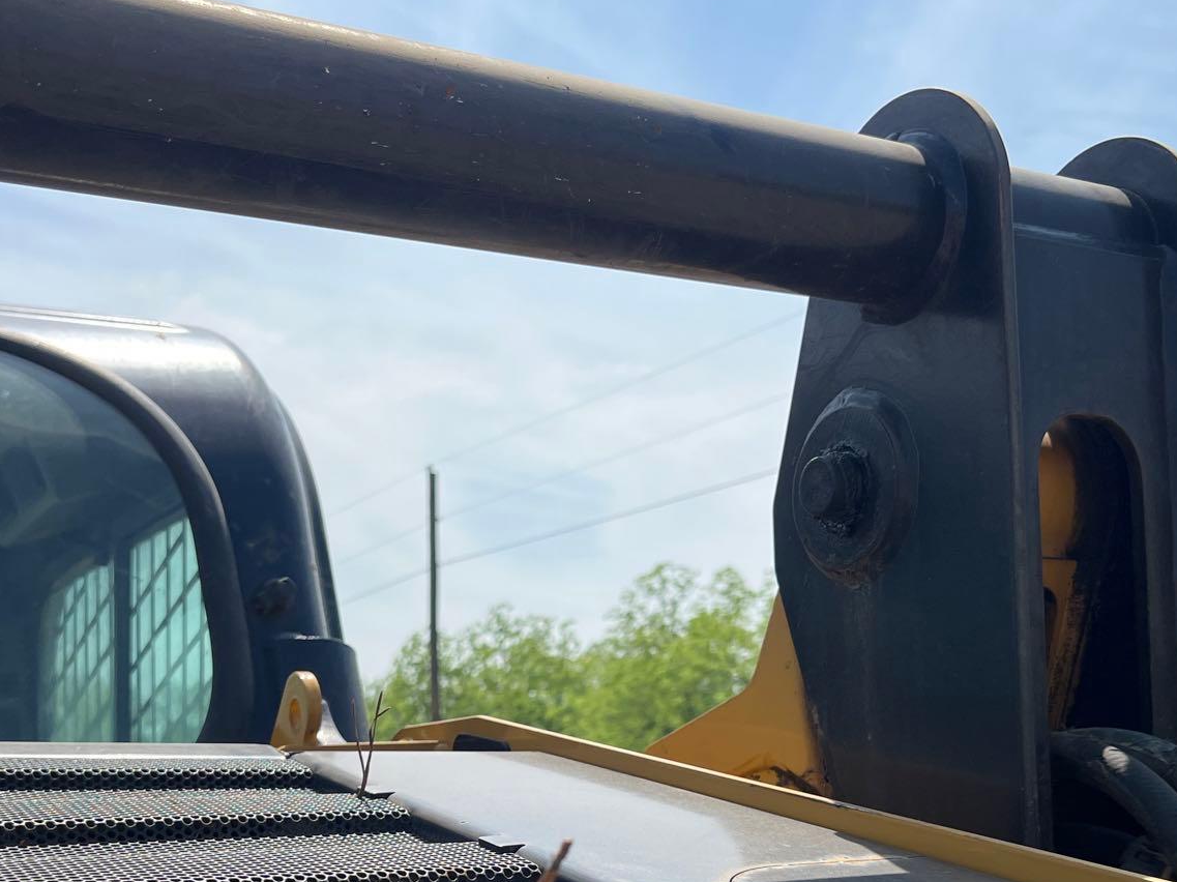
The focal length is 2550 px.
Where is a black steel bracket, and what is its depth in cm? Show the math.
Location: (974, 482)
Opposite edges: (937, 818), (1067, 166)
Apparent size = sqrt((1067 - 937)**2 + (818 - 166)**2) = 665 px
Physical size ~ 40.0 cm
Depth = focal length * physical size / apparent size = 2550 * 40.0 / 665 = 153.4 cm
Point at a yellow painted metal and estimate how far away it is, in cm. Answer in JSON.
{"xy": [999, 857], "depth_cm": 136.8}
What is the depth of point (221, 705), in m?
1.992
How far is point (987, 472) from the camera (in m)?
1.463
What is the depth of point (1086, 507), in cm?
159.6
